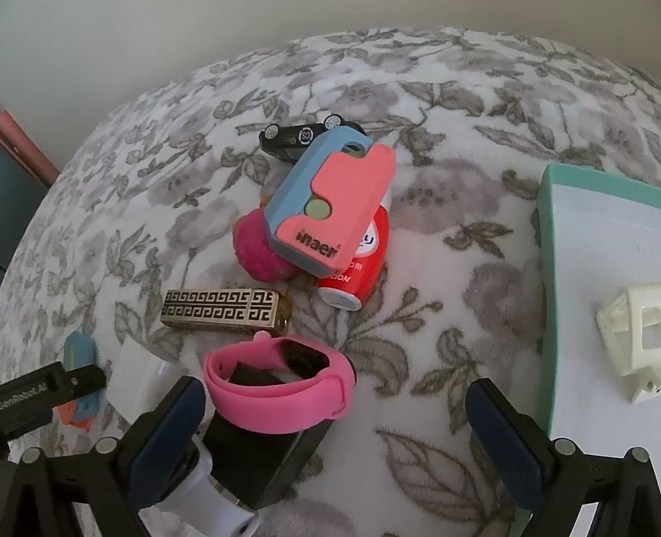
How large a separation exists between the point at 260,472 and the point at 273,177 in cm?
18.3

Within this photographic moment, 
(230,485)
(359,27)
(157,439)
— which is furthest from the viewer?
(359,27)

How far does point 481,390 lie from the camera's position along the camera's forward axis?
0.088 meters

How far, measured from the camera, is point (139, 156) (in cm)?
32.9

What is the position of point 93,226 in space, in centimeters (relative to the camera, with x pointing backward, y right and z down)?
(-28.5, -27.2, -5.3)

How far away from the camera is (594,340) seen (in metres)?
0.103

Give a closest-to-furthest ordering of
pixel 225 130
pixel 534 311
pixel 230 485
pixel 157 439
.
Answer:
1. pixel 157 439
2. pixel 230 485
3. pixel 534 311
4. pixel 225 130

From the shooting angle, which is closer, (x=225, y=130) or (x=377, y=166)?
(x=377, y=166)

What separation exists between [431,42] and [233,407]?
0.369 meters

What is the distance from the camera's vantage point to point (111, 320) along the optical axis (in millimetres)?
200

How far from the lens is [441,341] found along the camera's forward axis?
13.0 cm

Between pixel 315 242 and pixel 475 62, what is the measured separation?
257 millimetres

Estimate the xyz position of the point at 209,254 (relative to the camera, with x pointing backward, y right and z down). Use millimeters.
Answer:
(-196, -80, -10)

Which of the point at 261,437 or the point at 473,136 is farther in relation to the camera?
the point at 473,136

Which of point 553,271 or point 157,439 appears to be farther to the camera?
point 553,271

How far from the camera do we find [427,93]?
0.210m

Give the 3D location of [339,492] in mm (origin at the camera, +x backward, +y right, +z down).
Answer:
(-110, 4, 95)

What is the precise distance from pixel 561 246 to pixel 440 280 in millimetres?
69

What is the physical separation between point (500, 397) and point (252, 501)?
9.7 centimetres

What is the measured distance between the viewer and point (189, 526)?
0.370ft

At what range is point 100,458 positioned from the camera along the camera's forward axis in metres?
0.052

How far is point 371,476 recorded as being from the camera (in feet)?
0.360

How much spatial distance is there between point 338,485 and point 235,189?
0.201m
